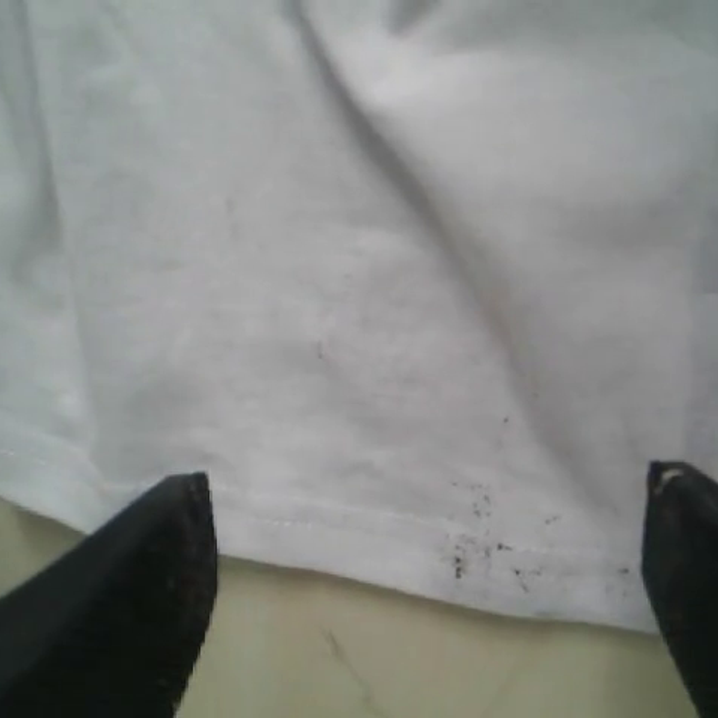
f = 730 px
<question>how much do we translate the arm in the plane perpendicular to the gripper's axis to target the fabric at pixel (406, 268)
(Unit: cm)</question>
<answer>0.4 to the left; 2.6 up</answer>
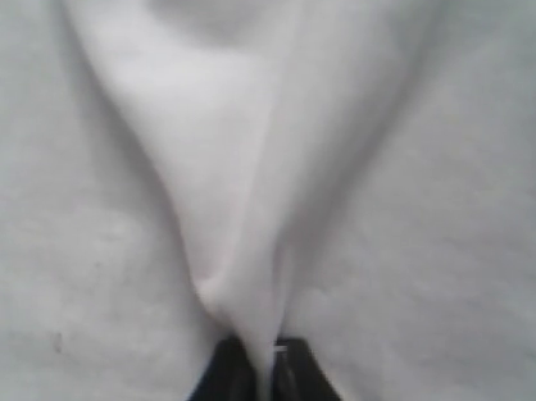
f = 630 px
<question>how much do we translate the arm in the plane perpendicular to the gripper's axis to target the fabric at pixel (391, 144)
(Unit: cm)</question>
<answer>2.3 to the right; 4.5 up</answer>
